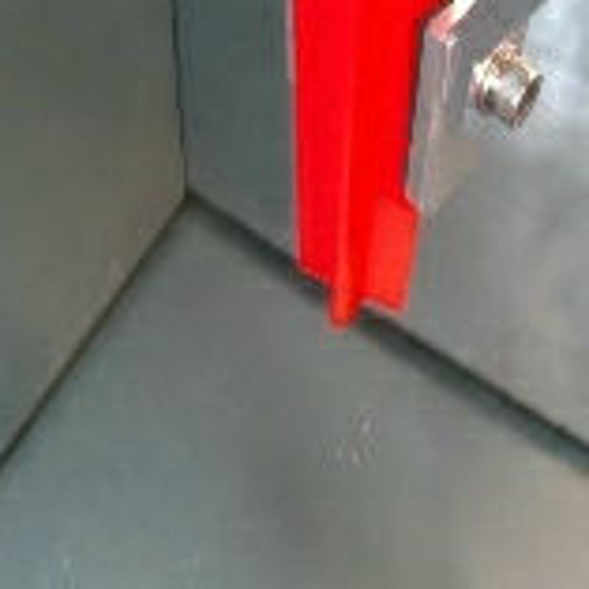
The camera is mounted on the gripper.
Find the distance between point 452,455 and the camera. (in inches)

11.0 inches

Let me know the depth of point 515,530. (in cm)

26.5 centimeters

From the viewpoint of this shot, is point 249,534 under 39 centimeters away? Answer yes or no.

yes

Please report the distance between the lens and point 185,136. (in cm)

32.6 centimeters

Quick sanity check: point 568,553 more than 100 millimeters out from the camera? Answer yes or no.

yes

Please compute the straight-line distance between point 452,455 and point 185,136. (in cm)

18.8 centimeters

